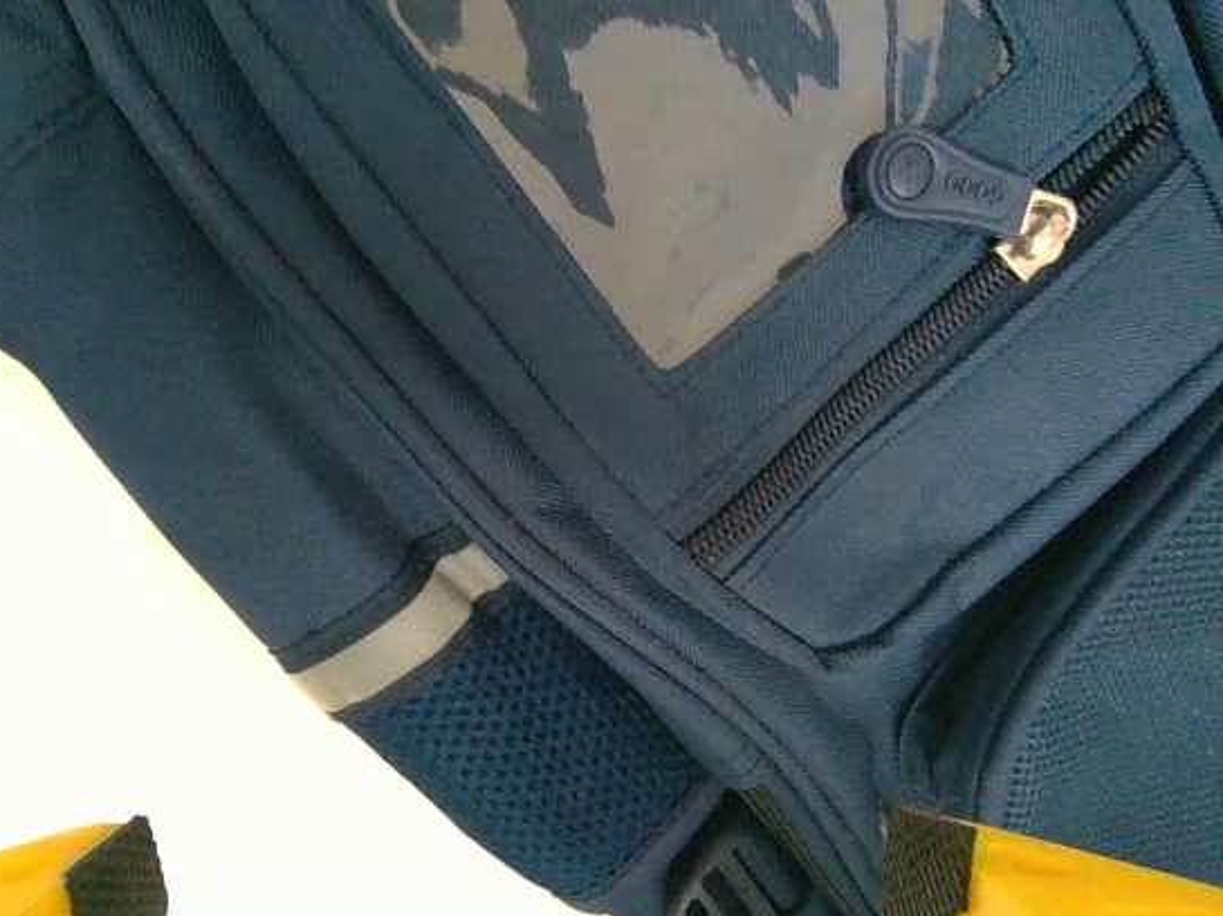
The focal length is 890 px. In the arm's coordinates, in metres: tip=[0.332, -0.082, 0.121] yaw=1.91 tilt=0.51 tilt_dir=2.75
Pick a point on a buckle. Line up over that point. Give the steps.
Buckle: at (734, 899)
Spot straight below the gripper: (379, 702)
Gap right in the picture ≈ 0.074 m
Gap up in the picture ≈ -0.049 m
Picture right, in the arm's axes = (cos(yaw), sin(yaw)) = (cos(1.91), sin(1.91)) = (-0.333, 0.943)
Picture up, in the arm's axes = (-sin(yaw), cos(yaw)) = (-0.943, -0.333)
Move = gap right × picture right + gap up × picture up = 0.074 × (-0.333, 0.943) + (-0.049) × (-0.943, -0.333) = (0.022, 0.086) m
Target = tip + move = (0.332, -0.082) + (0.022, 0.086) = (0.354, 0.004) m
Distance to move = √(0.022² + 0.086²) = 0.089 m
Lined up already (within 0.02 m)? 0.089 ≥ 0.02, so no
